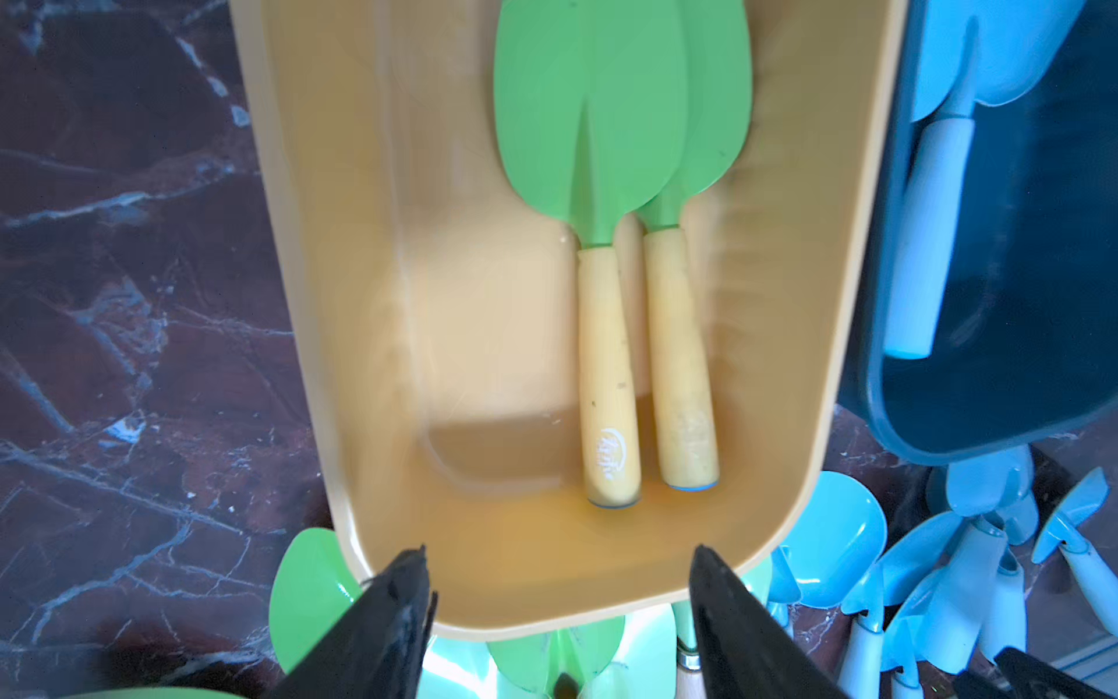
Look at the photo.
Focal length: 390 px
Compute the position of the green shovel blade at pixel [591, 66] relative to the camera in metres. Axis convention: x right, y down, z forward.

(0.012, -0.090, 0.134)

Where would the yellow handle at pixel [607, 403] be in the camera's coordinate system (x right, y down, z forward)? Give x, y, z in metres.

(0.020, 0.021, 0.154)

